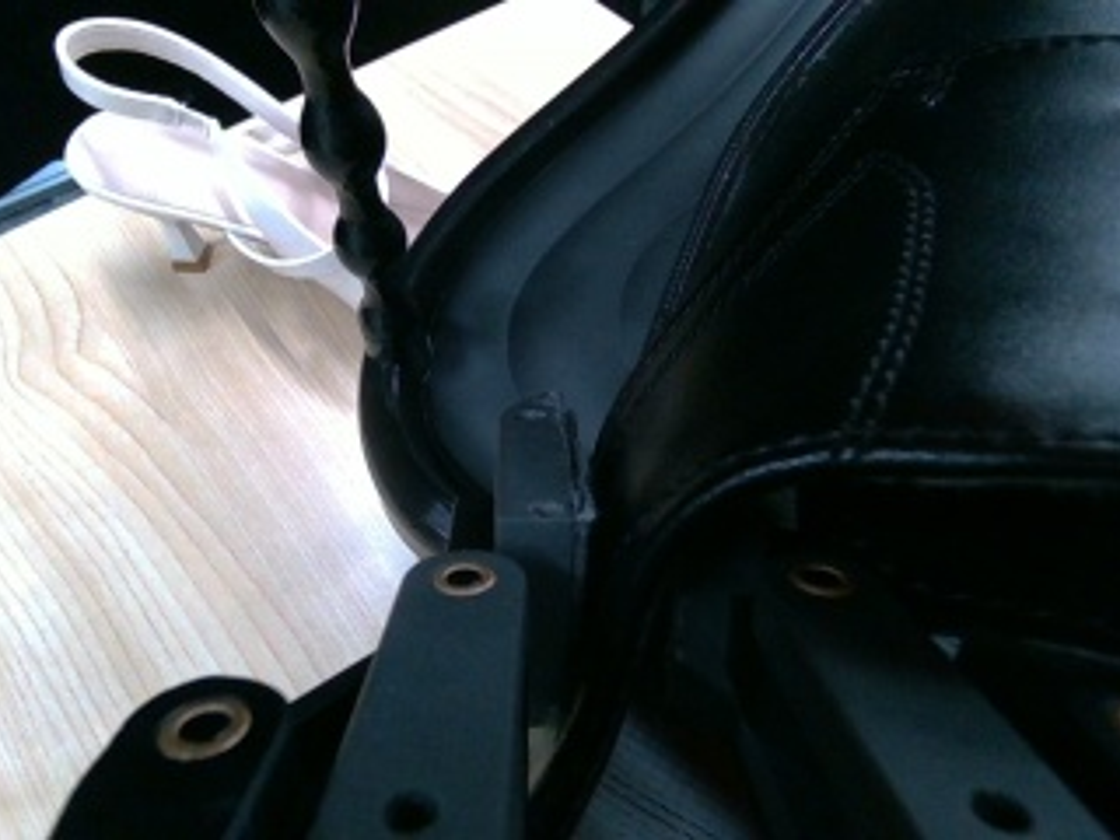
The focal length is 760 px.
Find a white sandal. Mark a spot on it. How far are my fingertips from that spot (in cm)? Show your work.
Where the fingertips would meet: at (596, 463), depth ≈ 11.2 cm
White sandal: at (187, 169), depth ≈ 29.7 cm
Forward = object depth − fingertip depth = 29.7 − 11.2 = 18.5 cm
Right of the fingertips ≈ -14.6 cm
Down from the fingertips ≈ -10.4 cm
Total distance = √(forward² + right² + down²) = √(18.5² + (-14.6)² + (-10.4)²) = 25.8 cm
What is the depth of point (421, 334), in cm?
19.3
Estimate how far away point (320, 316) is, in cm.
34.1
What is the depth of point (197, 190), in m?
0.297
